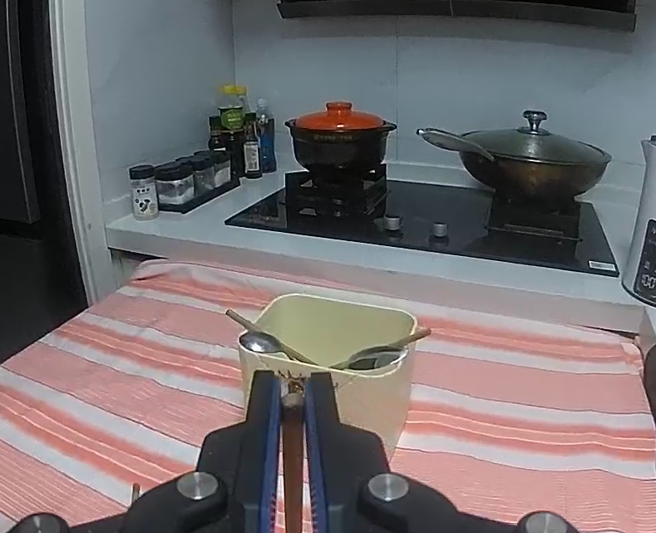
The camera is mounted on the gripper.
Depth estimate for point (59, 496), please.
43.0 centimeters
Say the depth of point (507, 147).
88.6 centimeters
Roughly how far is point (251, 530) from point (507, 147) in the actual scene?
92.3 centimeters
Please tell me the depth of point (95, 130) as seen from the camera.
94.3 centimeters
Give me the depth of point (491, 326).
73.1 centimeters
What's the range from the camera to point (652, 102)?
102.5 centimeters
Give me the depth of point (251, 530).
6.9 centimeters
